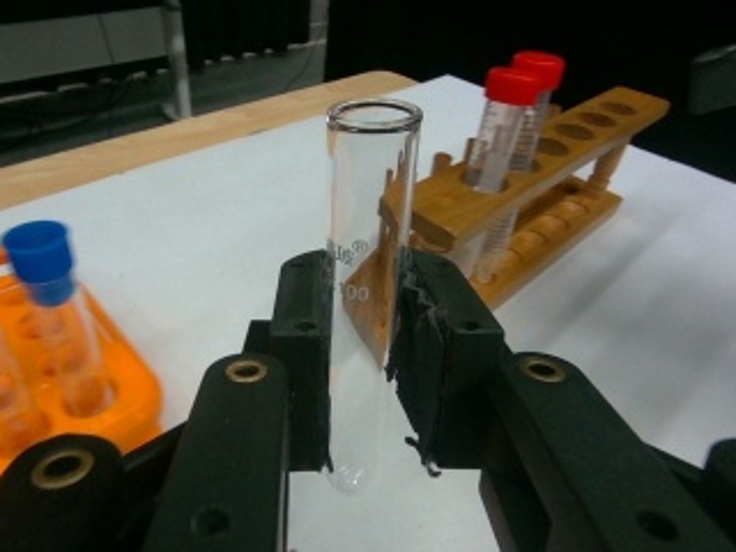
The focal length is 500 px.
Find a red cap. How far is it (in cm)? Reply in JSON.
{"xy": [516, 86], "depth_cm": 19.5}
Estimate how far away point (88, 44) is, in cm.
155.6
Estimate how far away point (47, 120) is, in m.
1.780
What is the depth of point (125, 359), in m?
0.183
